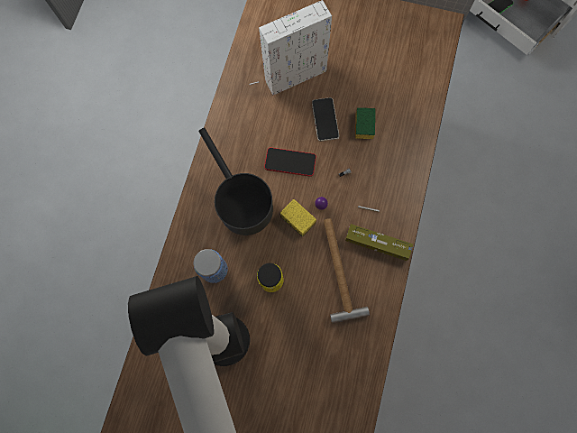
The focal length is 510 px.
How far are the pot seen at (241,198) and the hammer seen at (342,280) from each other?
0.40 meters.
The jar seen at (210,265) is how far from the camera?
1.41 meters.
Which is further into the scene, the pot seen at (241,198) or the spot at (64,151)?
The spot at (64,151).
